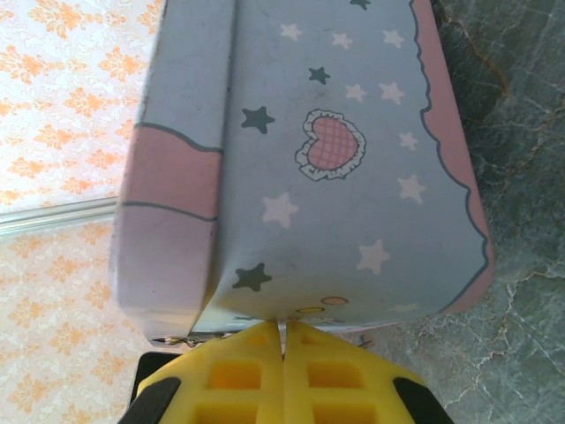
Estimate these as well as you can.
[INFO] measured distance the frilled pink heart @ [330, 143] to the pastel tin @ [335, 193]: 1.3 cm
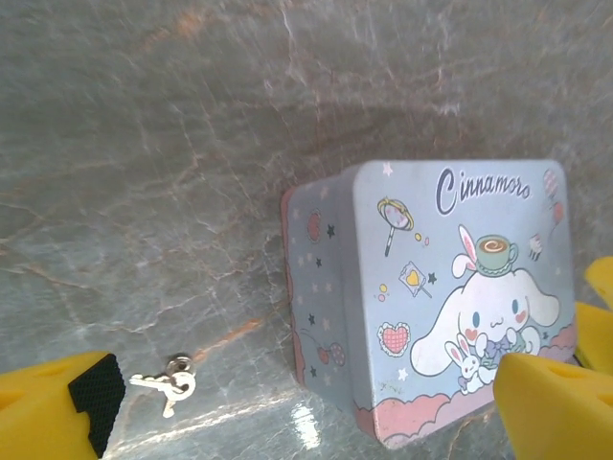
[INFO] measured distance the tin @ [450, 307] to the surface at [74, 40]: 22.0 cm
